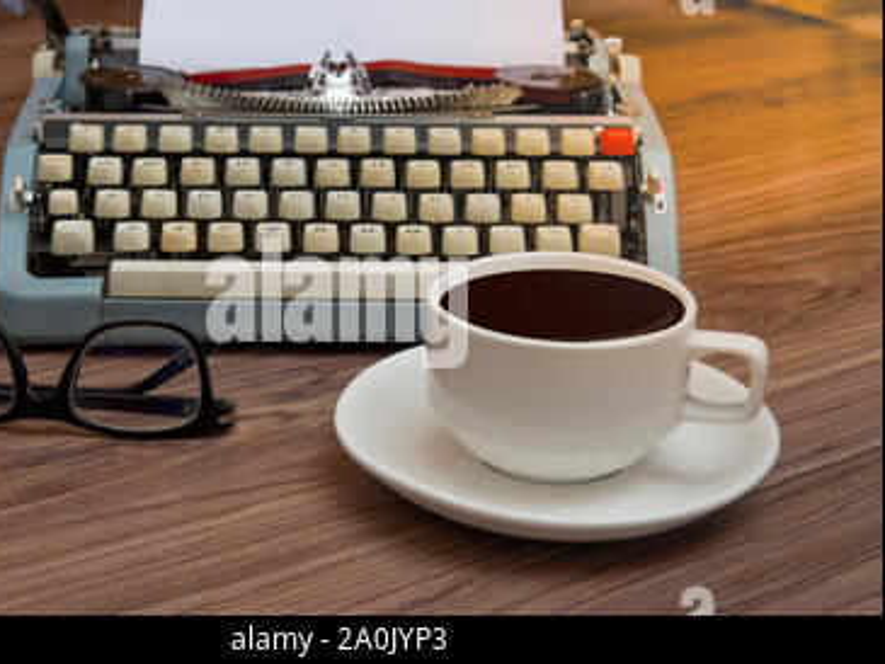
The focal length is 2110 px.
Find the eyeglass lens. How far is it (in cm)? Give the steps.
Position in the image: (136, 379)
Edges: (73, 384), (200, 376)
Size in the image = √((200 − 73)² + (384 − 376)²) = 127 px
Actual size ≈ 5.0 cm
Distance from the camera = focal length × actual size / size in the image = 2110 × 5.0 / 127 = 83.1 cm
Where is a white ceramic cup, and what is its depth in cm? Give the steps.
Position in the image: (573, 381)
Edges: (427, 379), (764, 384)
Size in the image = √((764 − 427)² + (384 − 379)²) = 337 px
Actual size ≈ 11.3 cm
Distance from the camera = focal length × actual size / size in the image = 2110 × 11.3 / 337 = 70.8 cm
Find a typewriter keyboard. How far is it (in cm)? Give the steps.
Position in the image: (321, 195)
Edges: (35, 204), (636, 185)
Size in the image = √((636 − 35)² + (204 − 185)²) = 601 px
Actual size ≈ 25.6 cm
Distance from the camera = focal length × actual size / size in the image = 2110 × 25.6 / 601 = 89.9 cm
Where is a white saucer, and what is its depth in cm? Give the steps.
Position in the image: (549, 507)
Edges: (340, 439), (757, 483)
Size in the image = √((757 − 340)² + (483 − 439)²) = 419 px
Actual size ≈ 14.4 cm
Distance from the camera = focal length × actual size / size in the image = 2110 × 14.4 / 419 = 72.5 cm
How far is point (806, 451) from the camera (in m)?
0.78
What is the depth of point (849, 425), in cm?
80.4
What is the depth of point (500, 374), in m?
0.70
